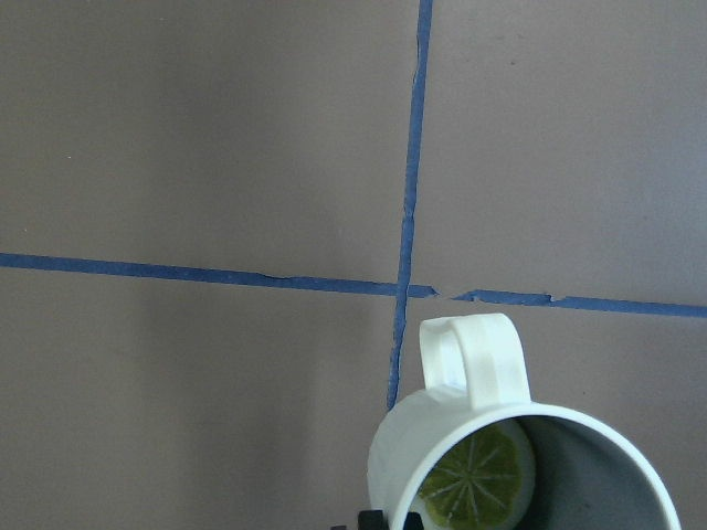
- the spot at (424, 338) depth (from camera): 230 mm.
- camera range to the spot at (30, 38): 362 mm.
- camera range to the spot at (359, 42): 388 mm.
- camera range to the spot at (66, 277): 376 mm.
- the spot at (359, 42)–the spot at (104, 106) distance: 193 mm.
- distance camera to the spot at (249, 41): 379 mm.
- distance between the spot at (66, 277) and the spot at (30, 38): 172 mm.
